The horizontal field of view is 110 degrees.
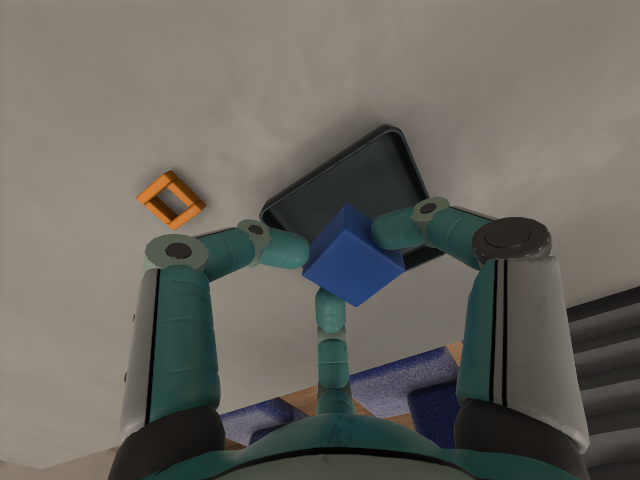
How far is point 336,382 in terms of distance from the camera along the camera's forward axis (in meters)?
0.121

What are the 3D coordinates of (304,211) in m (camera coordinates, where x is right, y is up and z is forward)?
(-0.016, 0.029, 0.230)

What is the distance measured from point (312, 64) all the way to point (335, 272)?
157mm

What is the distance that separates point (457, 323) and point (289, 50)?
383 mm

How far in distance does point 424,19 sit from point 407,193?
125 millimetres

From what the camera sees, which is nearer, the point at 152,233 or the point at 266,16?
the point at 266,16

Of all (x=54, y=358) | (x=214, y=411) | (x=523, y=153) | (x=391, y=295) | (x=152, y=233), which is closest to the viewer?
(x=214, y=411)

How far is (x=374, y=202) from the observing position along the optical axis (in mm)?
224

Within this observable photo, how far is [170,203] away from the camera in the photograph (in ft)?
0.760

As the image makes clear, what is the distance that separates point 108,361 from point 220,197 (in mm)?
415

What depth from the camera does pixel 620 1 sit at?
149 millimetres

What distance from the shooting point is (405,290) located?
296mm

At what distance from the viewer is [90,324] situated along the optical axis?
343 mm

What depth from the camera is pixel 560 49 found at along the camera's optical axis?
16.2 centimetres

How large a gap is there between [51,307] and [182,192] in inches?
12.29

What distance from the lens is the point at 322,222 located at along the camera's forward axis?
23.7 centimetres

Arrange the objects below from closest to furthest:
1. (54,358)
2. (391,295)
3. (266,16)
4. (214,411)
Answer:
(214,411) → (266,16) → (391,295) → (54,358)

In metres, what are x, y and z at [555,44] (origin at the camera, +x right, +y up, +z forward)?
(0.168, 0.139, 0.161)

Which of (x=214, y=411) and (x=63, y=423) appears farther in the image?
(x=63, y=423)

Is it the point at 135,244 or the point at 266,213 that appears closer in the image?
the point at 266,213

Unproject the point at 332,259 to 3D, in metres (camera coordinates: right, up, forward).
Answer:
(0.006, -0.010, 0.115)

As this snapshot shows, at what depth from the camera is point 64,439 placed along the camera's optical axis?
0.626 meters

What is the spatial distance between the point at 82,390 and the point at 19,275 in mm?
332
